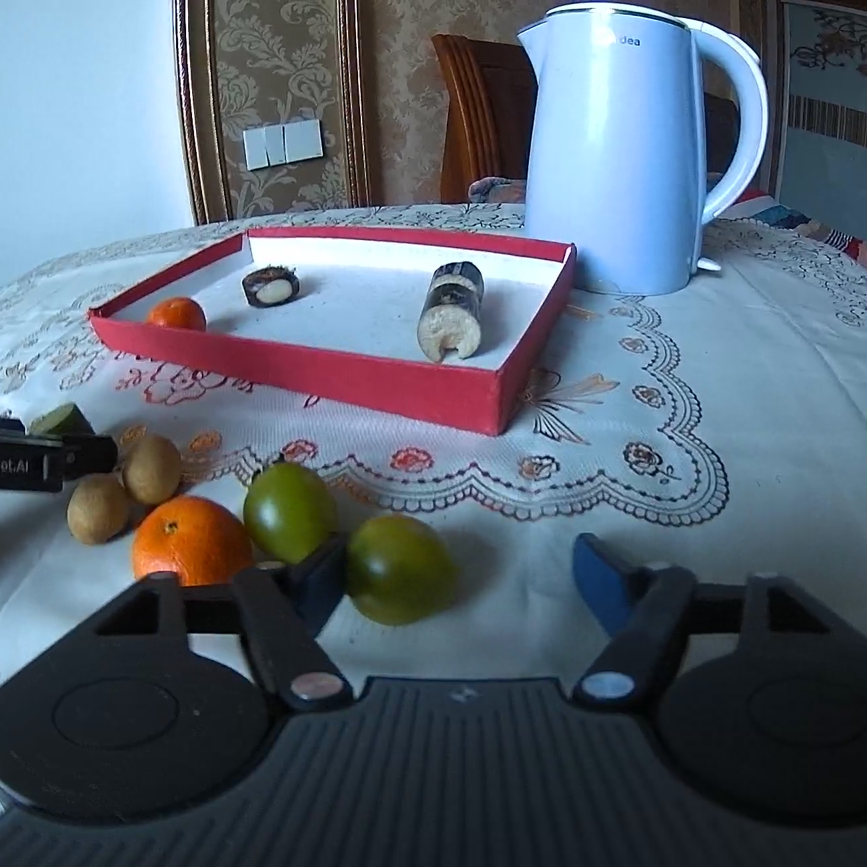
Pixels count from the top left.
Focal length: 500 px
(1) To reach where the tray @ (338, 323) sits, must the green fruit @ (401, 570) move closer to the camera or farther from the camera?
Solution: farther
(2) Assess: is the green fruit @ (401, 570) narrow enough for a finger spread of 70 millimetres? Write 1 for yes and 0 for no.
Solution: 1
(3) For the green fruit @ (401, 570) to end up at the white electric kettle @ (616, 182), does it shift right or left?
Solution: right
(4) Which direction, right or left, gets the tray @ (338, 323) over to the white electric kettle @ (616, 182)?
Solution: right
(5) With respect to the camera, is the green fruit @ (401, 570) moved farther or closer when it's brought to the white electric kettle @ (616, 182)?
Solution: farther
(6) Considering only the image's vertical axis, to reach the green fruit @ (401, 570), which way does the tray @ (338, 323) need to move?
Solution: down
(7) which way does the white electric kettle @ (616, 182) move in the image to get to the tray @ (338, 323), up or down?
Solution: down
